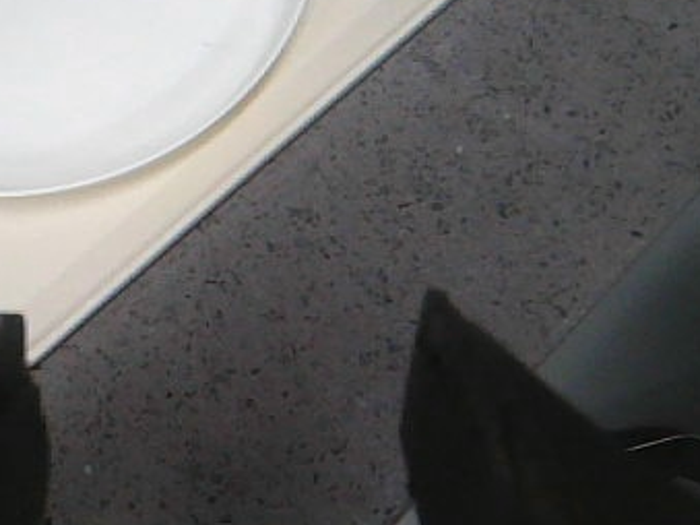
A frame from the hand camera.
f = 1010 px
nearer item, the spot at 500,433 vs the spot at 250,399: the spot at 500,433
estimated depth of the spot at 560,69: 12.6 in
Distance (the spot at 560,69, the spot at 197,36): 4.5 in
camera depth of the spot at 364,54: 12.3 in
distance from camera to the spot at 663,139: 12.4 in
